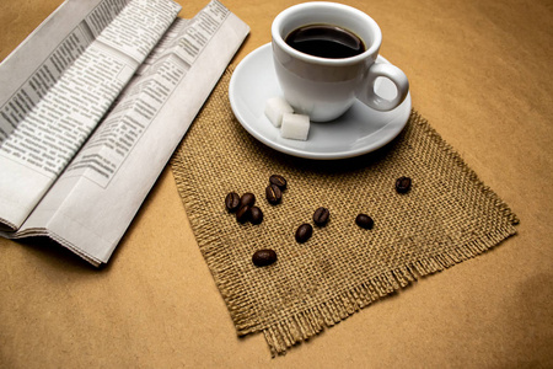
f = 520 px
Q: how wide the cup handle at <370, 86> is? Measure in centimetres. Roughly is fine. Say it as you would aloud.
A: Three centimetres
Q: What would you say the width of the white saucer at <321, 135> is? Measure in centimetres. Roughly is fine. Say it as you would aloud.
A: Thirteen centimetres
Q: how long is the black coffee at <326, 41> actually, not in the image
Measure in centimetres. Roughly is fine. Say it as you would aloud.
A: Six centimetres
